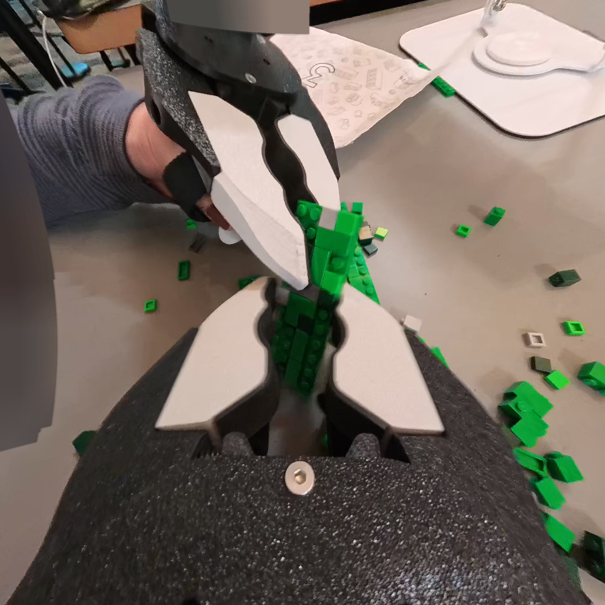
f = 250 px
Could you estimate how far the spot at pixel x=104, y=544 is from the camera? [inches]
1.6 in
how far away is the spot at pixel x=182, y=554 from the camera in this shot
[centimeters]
4.0 cm
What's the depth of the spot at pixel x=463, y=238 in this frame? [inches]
7.3 in
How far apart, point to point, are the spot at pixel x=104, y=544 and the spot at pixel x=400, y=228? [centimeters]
21.1 cm
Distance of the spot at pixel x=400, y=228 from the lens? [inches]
7.7 in
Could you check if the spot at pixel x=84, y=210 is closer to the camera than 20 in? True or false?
true
